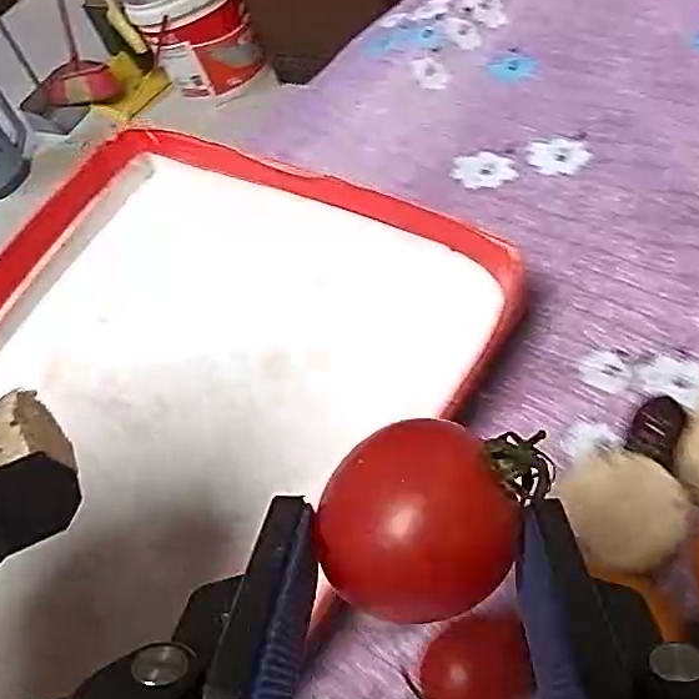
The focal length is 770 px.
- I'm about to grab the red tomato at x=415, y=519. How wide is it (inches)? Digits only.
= 1.2
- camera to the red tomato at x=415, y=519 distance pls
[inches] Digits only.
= 4.2
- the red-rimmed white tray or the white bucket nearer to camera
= red-rimmed white tray
